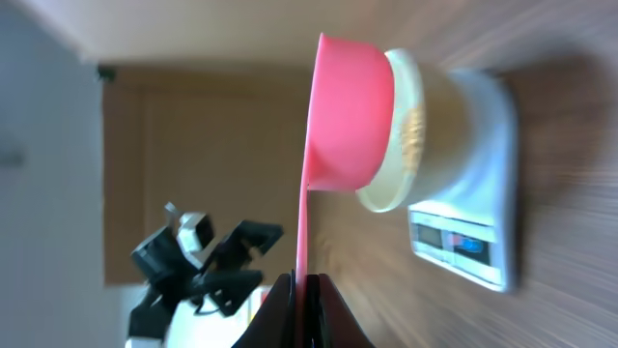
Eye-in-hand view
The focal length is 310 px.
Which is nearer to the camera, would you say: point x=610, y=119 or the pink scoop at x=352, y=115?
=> It looks like the pink scoop at x=352, y=115 is nearer.
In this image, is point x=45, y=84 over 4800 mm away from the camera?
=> no
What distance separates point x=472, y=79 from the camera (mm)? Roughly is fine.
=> Maybe 298 mm.
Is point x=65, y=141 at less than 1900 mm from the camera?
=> no
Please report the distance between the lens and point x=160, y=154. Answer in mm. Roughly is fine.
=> Roughly 1075 mm from the viewpoint.
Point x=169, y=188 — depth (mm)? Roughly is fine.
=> Somewhere near 1078 mm.
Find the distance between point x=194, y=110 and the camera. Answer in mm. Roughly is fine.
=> 1083 mm, roughly.
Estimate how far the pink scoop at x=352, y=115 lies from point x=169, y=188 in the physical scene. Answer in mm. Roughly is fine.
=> 1077 mm or so.
